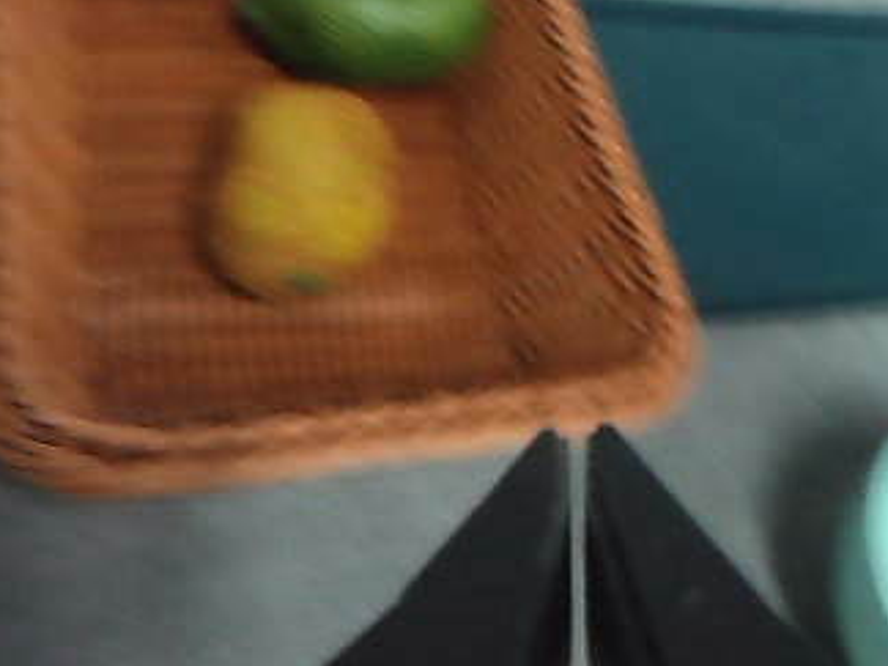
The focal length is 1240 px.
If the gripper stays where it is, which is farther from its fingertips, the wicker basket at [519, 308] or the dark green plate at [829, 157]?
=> dark green plate
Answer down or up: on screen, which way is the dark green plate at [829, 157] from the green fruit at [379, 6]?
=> down
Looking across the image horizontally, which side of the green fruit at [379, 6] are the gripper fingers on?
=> right
